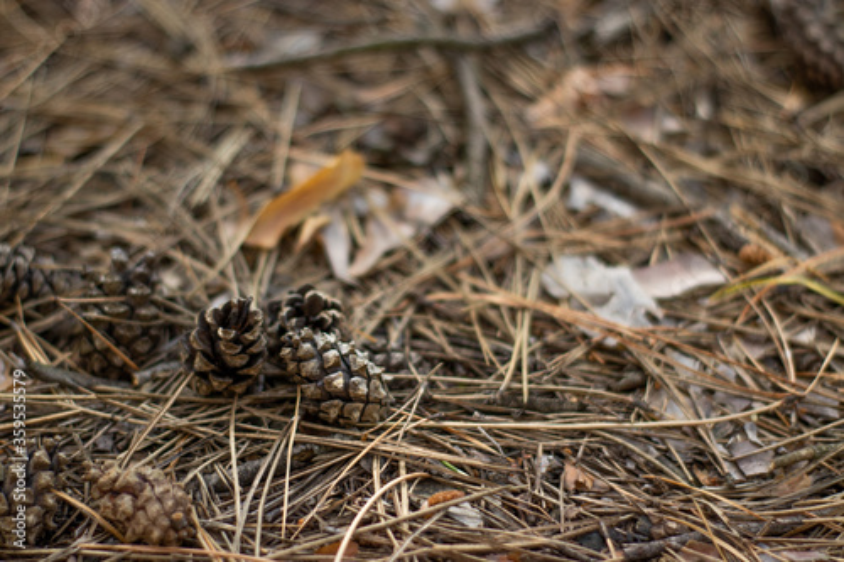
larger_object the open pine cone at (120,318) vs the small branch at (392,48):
the small branch
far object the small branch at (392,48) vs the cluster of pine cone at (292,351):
the small branch
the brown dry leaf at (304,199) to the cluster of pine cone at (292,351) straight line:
112 mm
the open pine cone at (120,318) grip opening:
33 mm
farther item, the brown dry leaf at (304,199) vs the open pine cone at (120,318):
the brown dry leaf
